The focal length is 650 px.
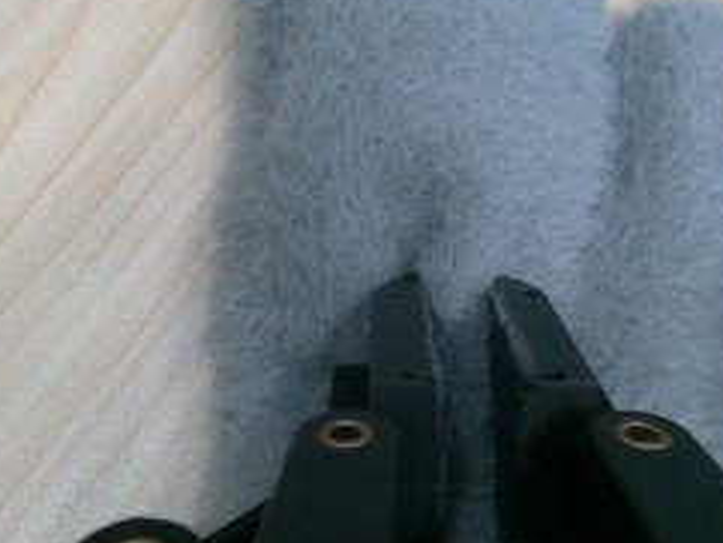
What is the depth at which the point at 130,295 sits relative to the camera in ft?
0.424

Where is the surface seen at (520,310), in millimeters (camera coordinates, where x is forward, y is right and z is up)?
(93, 23, -6)

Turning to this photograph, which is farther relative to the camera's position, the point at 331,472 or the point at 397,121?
the point at 397,121

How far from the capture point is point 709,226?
11.5cm

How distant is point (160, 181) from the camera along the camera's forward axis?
0.140m

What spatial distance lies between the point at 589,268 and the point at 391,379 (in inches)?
2.24

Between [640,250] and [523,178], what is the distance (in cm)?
2.5

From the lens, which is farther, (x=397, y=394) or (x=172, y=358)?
(x=172, y=358)

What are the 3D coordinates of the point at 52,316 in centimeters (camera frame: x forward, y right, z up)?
(12.7, -5.9, -0.9)

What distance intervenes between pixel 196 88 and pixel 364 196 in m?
0.055

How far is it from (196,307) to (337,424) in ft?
0.205

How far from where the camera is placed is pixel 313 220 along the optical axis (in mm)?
119

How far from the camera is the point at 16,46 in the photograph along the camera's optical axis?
15.2cm

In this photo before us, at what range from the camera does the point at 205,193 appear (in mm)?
138

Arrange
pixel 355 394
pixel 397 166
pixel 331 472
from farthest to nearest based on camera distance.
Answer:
pixel 397 166
pixel 355 394
pixel 331 472

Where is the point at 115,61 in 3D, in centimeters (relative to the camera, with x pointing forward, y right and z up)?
(15.2, -5.6, 4.8)

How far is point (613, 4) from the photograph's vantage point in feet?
0.539

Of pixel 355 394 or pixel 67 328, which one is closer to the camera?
pixel 355 394

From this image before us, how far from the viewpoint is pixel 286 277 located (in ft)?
0.379

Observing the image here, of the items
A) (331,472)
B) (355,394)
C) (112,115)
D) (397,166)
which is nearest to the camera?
(331,472)

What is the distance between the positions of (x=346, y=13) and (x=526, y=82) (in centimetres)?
4.0

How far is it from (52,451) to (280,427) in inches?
1.78

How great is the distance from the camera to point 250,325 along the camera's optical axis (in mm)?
112
